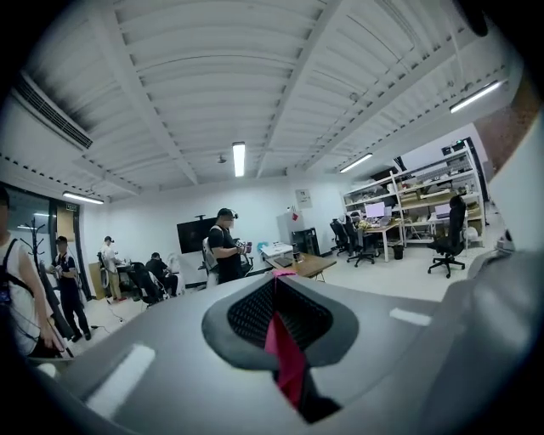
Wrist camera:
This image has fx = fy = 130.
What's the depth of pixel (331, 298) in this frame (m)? 0.061 m.
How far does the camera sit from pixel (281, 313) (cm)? 9.7 cm.
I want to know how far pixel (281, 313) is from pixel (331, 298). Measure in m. 0.060 m.
